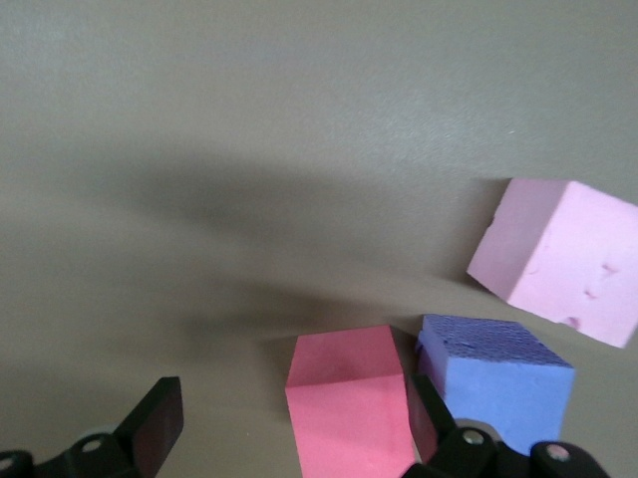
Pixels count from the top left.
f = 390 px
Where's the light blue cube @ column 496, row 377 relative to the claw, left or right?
Right!

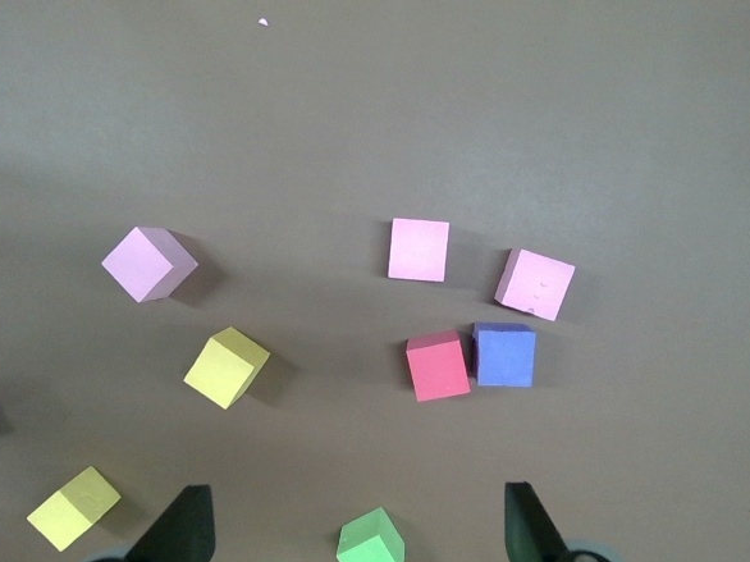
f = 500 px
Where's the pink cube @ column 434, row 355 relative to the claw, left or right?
Right!

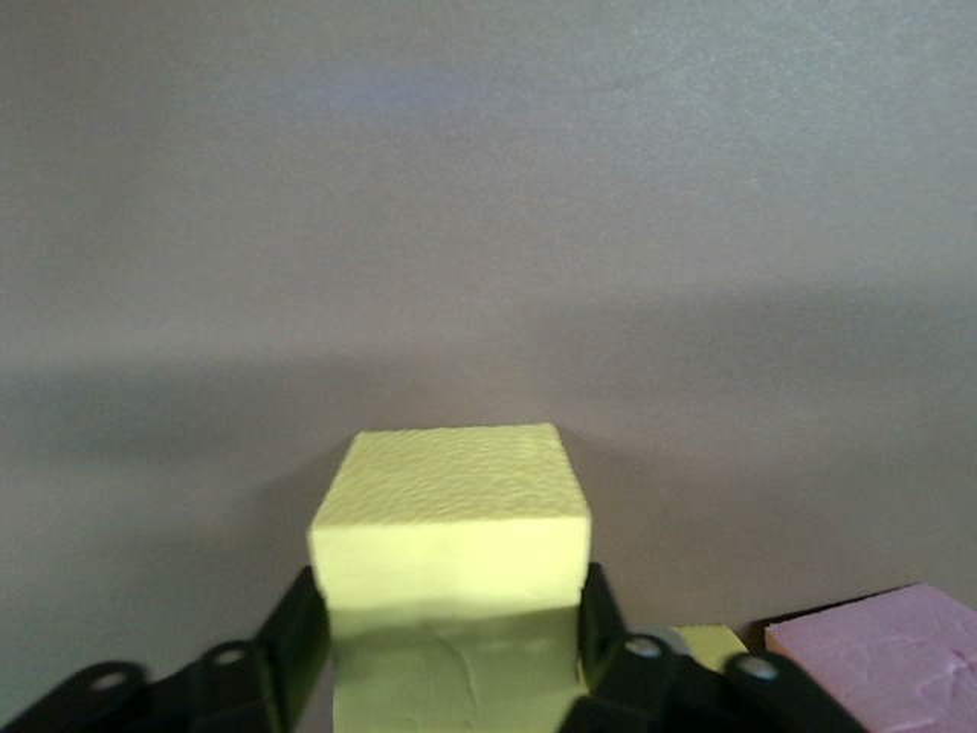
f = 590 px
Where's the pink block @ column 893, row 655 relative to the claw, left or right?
Right!

